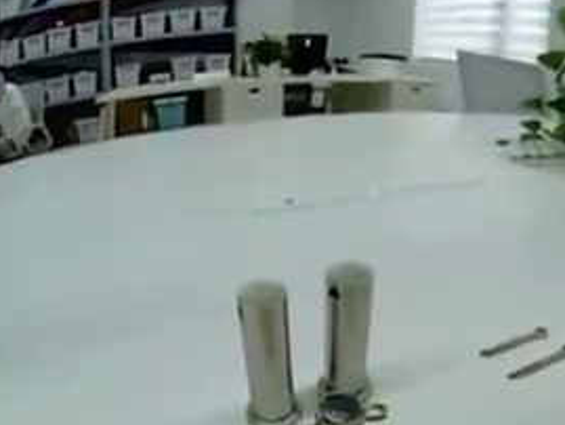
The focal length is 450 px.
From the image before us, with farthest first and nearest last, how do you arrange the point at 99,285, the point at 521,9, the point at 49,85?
the point at 49,85 → the point at 521,9 → the point at 99,285

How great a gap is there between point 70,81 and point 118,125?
2.733 ft

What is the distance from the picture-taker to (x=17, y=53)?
13.777 feet

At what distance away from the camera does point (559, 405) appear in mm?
173

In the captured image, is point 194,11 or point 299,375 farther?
point 194,11

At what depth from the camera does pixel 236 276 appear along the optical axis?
31.7cm

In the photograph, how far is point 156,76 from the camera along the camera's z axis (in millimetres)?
4704

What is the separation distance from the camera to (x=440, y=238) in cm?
36.8

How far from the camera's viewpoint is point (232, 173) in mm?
591

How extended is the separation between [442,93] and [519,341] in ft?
11.037

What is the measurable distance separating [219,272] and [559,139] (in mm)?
578

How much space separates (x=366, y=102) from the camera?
10.994ft

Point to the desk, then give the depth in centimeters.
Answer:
(24, 341), 24.9 centimeters

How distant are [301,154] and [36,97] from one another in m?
4.764

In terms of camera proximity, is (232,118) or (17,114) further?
(17,114)

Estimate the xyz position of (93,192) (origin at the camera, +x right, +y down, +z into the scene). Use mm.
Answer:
(-254, -34, 562)

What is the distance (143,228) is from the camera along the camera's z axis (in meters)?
0.420

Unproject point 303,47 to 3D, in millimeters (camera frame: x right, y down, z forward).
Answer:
(139, -1356, 3478)
